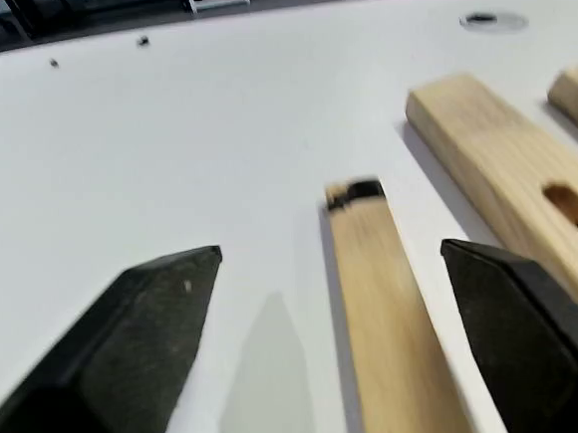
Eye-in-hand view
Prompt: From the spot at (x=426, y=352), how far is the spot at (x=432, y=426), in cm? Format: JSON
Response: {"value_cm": 2.0}

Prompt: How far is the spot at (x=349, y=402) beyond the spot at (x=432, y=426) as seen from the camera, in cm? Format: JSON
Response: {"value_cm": 2.0}

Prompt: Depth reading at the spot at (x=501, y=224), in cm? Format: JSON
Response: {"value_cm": 12.1}

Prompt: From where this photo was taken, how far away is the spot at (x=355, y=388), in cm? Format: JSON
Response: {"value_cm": 9.8}

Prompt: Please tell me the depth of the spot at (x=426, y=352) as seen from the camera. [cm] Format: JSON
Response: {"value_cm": 8.7}

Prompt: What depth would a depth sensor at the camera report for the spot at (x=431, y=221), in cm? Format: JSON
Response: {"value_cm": 14.0}

